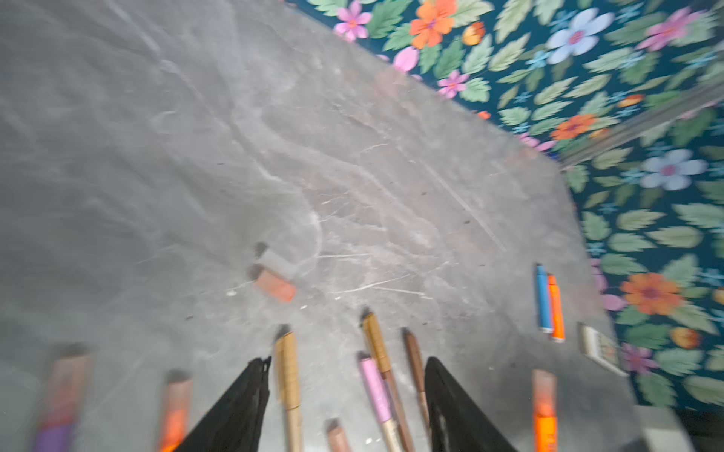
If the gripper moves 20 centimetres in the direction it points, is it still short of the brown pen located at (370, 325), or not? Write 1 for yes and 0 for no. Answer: 0
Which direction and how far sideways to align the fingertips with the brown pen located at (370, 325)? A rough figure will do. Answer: 3 centimetres to the right
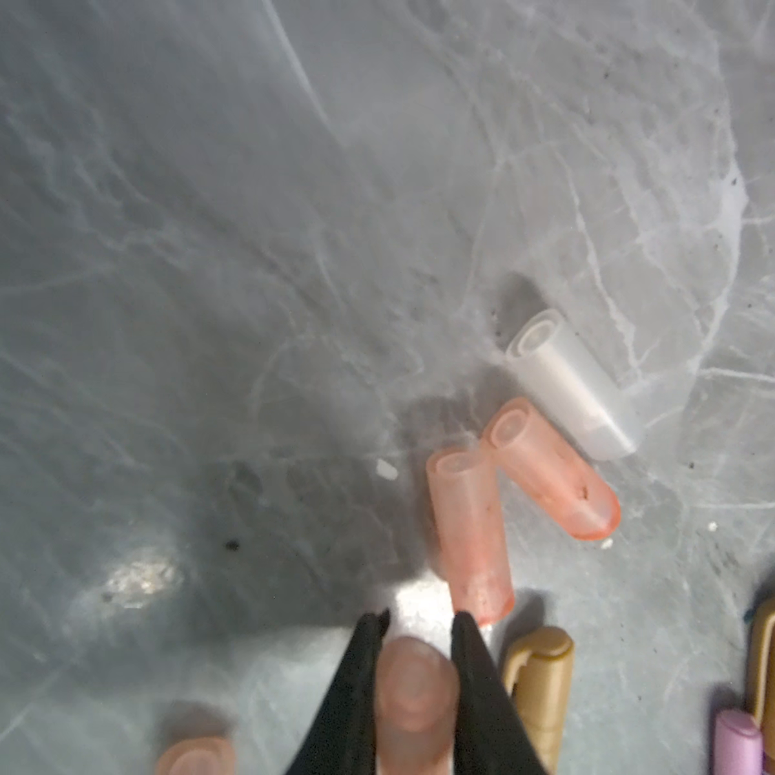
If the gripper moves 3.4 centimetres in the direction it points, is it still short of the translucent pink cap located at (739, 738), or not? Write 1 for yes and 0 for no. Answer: 0
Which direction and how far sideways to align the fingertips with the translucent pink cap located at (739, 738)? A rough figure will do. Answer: 10 centimetres to the right
